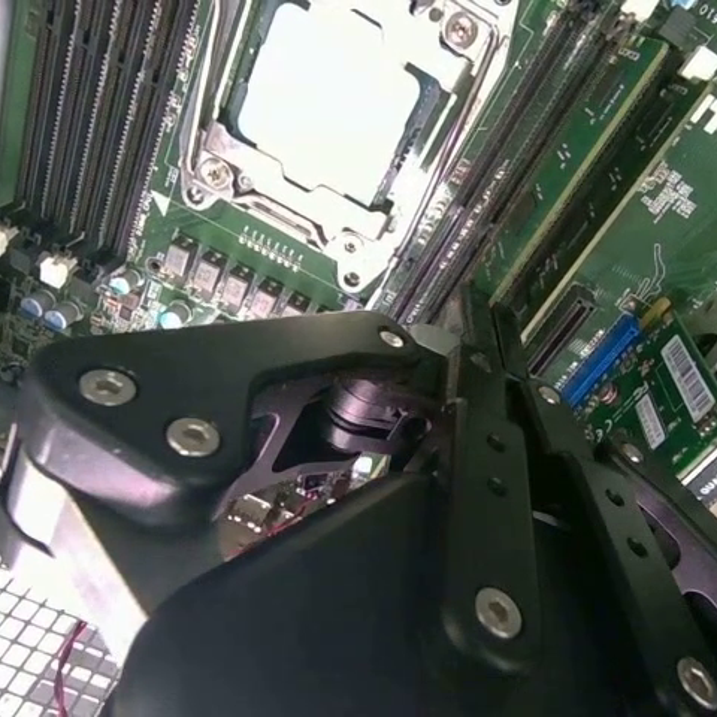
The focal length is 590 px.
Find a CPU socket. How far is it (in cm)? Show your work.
Location: (338, 127)
Edge pixels: (233, 42), (450, 162)
Apparent size = sqrt((450 - 233)^2 + (162 - 42)^2) = 248 px
Physical size ≈ 6.7 cm
Depth = focal length * physical size / apparent size = 590 * 6.7 / 248 = 15.9 cm
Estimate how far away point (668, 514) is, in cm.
11.1
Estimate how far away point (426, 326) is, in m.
0.144
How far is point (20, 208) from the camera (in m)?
0.192
